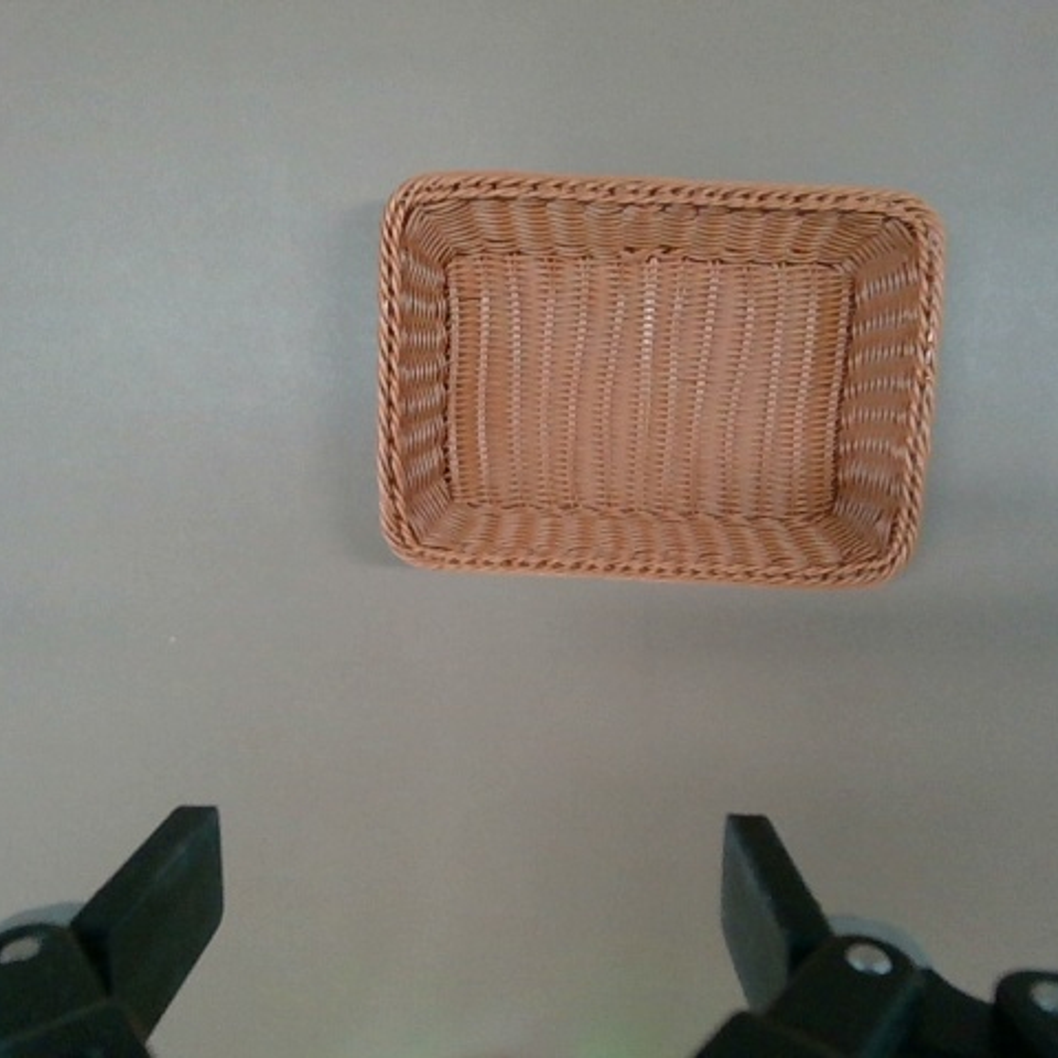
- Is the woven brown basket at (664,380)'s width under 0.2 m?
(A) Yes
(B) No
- (B)
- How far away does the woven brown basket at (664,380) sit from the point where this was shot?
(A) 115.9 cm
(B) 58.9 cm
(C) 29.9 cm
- (B)
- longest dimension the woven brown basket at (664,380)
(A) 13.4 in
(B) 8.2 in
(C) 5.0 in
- (A)
